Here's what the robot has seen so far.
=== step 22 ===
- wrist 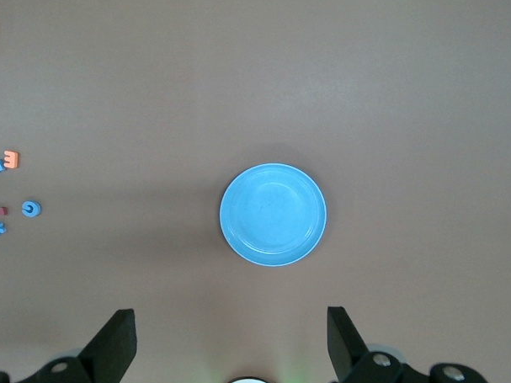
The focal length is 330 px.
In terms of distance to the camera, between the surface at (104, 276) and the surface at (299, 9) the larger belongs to the surface at (104, 276).
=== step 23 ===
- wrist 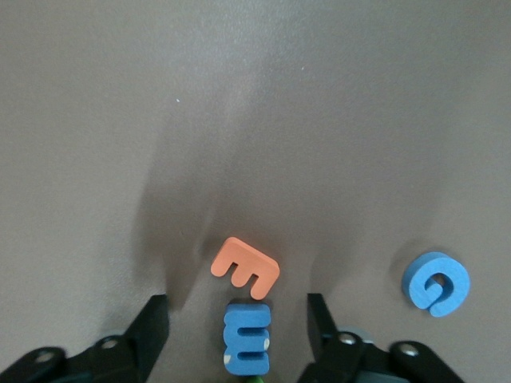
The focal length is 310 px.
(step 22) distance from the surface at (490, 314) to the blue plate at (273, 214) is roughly forty-eight centimetres
